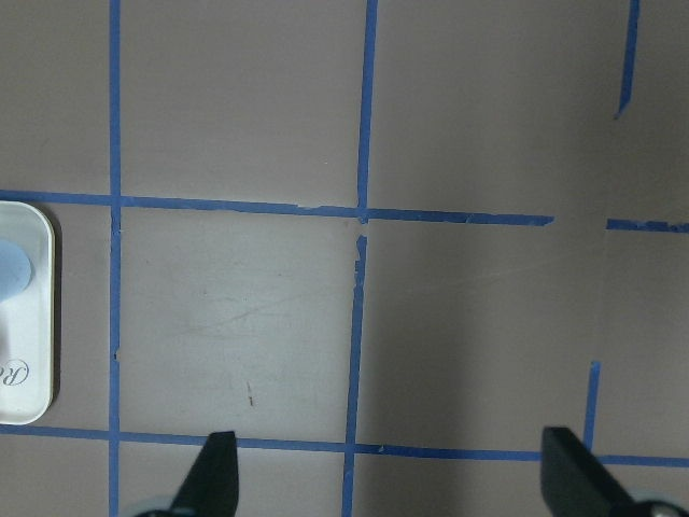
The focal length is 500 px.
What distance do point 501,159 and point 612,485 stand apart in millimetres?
405

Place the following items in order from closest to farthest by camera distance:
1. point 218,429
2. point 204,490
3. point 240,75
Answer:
point 204,490 → point 240,75 → point 218,429

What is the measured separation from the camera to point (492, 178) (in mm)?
481

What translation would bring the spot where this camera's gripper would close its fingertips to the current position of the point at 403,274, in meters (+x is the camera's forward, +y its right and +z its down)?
(0.331, 0.042, -0.044)

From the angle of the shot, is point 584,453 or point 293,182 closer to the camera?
point 584,453

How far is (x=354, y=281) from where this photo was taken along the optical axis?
492mm

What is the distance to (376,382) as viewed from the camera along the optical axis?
0.503 m

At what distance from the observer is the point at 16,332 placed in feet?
1.627

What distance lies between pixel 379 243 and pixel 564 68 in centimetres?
24.0

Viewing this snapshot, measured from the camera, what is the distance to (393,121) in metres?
0.475

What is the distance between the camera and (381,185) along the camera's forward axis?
0.482 meters

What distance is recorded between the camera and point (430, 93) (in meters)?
0.473

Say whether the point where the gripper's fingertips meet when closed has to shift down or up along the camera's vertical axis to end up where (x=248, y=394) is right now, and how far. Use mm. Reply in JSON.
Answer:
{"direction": "down", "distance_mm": 78}

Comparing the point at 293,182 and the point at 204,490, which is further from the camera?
the point at 293,182

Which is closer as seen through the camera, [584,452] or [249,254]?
[584,452]

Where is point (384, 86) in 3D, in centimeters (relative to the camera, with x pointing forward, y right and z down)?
(47.2, 3.5, -16.4)

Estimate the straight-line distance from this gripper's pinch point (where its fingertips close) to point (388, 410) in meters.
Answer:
0.359

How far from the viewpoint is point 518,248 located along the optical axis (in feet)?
1.600

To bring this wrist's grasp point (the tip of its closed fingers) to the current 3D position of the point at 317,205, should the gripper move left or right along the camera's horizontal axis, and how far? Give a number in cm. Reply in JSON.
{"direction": "left", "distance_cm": 4.2}

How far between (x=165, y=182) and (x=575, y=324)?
0.426 m

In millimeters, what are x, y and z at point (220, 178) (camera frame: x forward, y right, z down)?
(482, -123, -79)

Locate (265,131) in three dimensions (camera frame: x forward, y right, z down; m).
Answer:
(0.477, -0.078, -0.123)

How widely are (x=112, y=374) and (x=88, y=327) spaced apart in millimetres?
52

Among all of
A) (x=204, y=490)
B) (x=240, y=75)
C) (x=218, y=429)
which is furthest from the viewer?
(x=218, y=429)

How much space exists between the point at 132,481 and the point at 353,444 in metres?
0.232

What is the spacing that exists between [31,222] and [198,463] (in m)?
0.456

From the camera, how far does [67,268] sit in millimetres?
492
